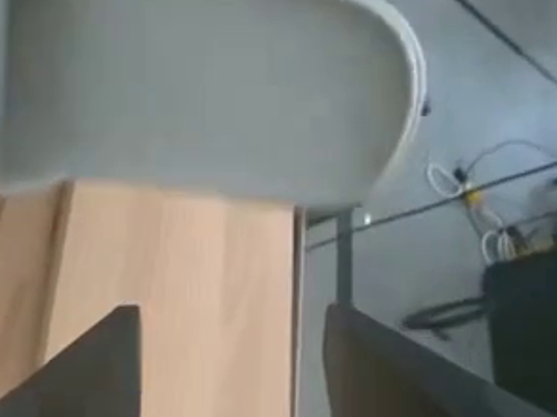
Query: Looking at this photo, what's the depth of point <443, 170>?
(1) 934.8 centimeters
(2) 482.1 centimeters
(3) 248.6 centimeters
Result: (3)
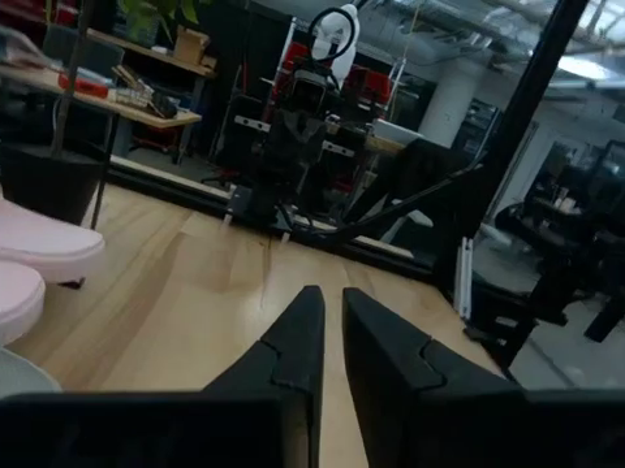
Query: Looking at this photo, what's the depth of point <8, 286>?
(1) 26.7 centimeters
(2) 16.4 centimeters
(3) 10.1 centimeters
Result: (1)
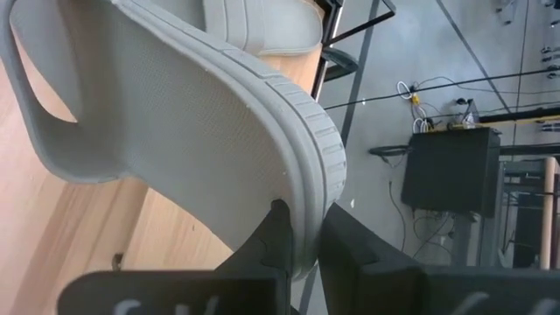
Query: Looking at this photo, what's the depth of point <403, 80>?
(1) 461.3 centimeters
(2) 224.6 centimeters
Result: (2)
